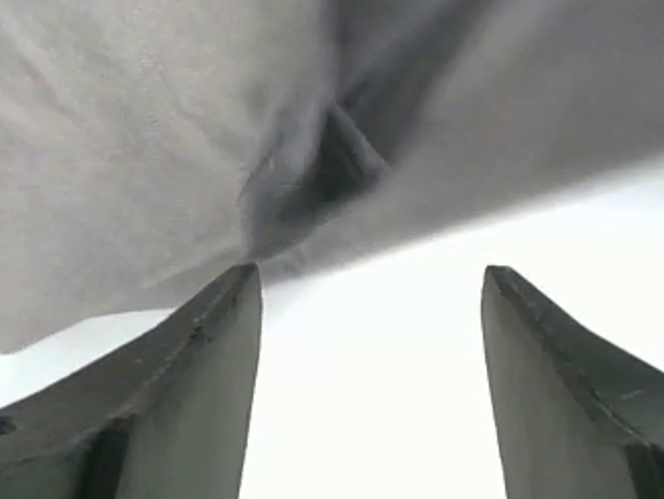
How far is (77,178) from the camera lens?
235 millimetres

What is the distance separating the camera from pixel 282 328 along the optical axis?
0.260 m

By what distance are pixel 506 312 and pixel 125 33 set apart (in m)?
0.127

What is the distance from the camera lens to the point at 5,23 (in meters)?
0.211

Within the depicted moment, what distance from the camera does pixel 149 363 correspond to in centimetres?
9.9

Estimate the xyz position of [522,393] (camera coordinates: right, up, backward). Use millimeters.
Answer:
(27, -20, -112)

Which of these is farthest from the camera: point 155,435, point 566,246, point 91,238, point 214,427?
point 91,238

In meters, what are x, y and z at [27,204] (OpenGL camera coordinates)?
(-0.096, 0.015, -0.249)

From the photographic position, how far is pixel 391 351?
24.9cm

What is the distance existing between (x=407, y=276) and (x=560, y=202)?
0.052 meters

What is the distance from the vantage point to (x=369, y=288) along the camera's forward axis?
239 millimetres

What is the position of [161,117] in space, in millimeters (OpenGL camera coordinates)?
(-46, 36, -211)

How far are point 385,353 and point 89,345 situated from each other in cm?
11.3

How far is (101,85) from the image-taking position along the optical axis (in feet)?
0.695

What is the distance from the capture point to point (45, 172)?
9.38 inches

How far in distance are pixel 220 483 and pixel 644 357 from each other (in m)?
0.145

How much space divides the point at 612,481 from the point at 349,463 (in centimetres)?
22.3

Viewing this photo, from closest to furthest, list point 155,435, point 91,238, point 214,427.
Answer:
point 155,435, point 214,427, point 91,238

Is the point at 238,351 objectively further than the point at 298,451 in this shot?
No

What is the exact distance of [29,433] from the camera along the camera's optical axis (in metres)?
0.076

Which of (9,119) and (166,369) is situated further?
(9,119)

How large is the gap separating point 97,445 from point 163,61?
5.75 inches
